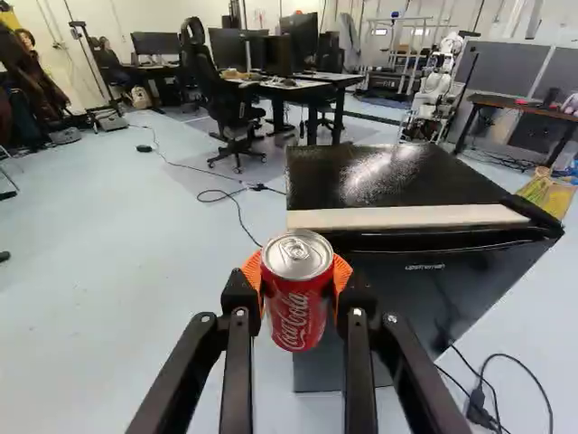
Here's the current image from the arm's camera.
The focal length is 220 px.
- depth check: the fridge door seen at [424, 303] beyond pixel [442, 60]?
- no
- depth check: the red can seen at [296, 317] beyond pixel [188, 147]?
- no
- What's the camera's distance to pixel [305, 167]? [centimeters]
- 55.9 cm
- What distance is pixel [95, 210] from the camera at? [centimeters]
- 171.3 cm
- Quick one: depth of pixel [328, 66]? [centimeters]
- 265.4 cm
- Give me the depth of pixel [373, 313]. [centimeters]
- 13.4 cm
